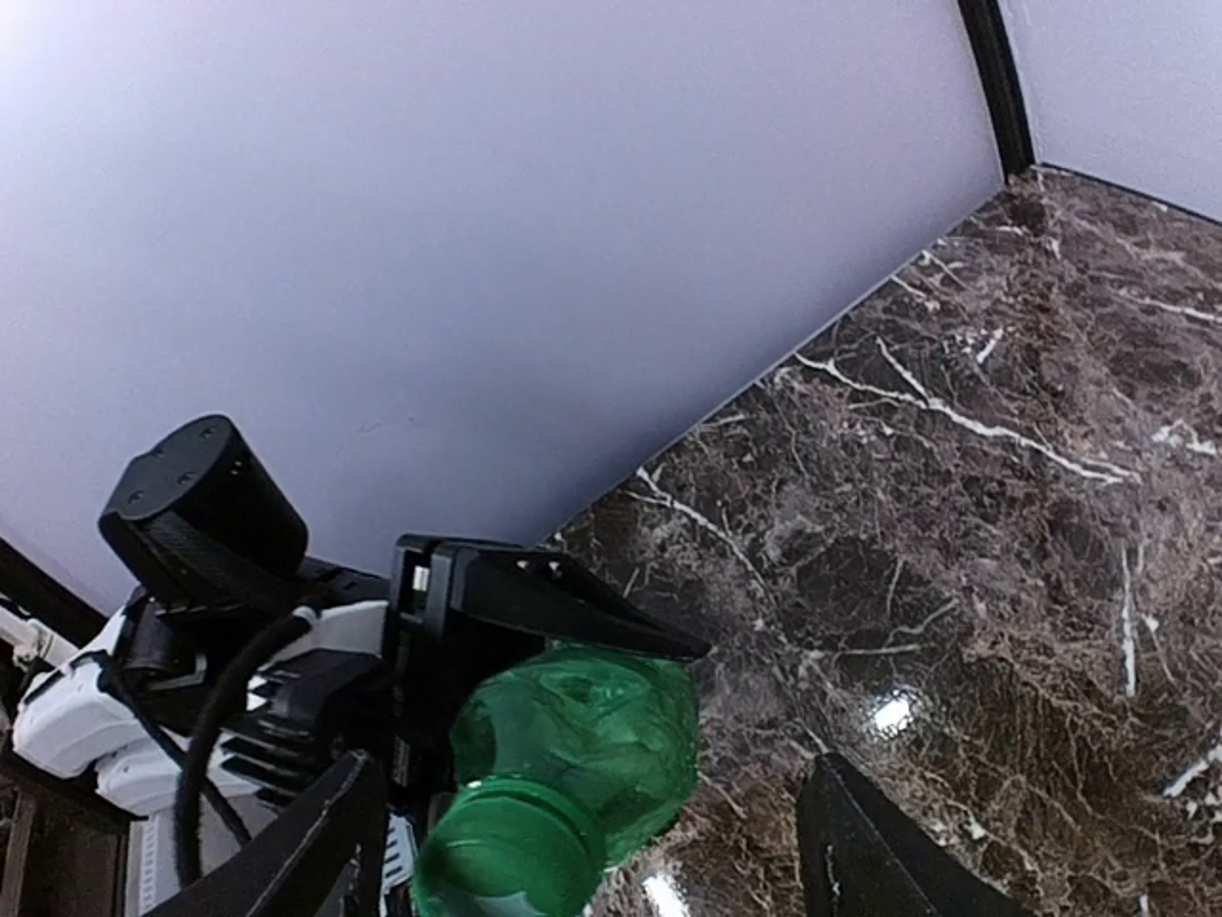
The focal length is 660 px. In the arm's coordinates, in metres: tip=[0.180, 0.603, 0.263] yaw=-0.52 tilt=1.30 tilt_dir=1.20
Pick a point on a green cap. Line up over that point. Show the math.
Green cap: pixel (516, 849)
Where the gripper would land: (859, 906)
Error right in the picture ≈ -0.015 m
Error up in the picture ≈ -0.008 m (measured in the arm's xy plane; from this camera angle, the point appears above the landing spot)
Picture right, in the arm's axes = (cos(yaw), sin(yaw)) = (cos(-0.52), sin(-0.52)) = (0.868, -0.497)
Picture up, in the arm's axes = (-sin(yaw), cos(yaw)) = (0.497, 0.868)
Move = error right * picture right + error up * picture up = -0.015 * (0.868, -0.497) + (-0.008) * (0.497, 0.868) = (-0.017, 0.001) m
New position = tip + move = (0.180, 0.603) + (-0.017, 0.001) = (0.163, 0.604) m
Length of the move = sqrt((-0.017)^2 + 0.001^2) = 0.017 m
Lined up before moving (within 0.02 m)? 0.017 < 0.02, so yes
